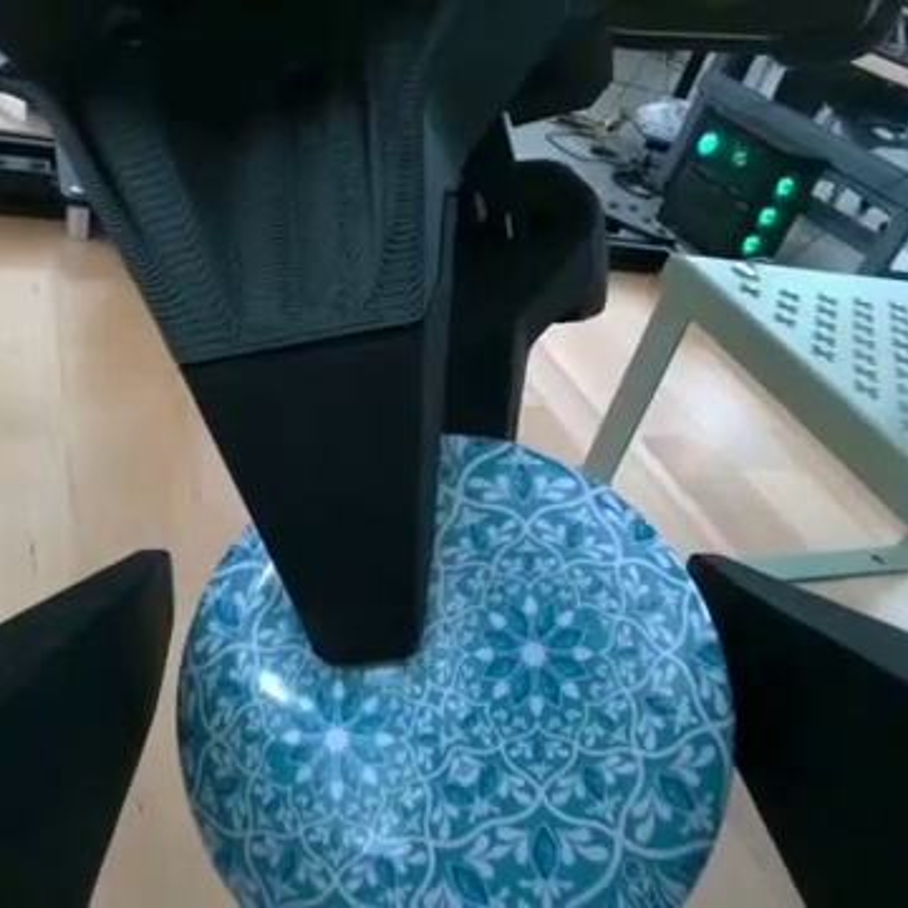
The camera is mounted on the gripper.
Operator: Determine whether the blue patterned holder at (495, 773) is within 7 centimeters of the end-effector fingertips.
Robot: Yes
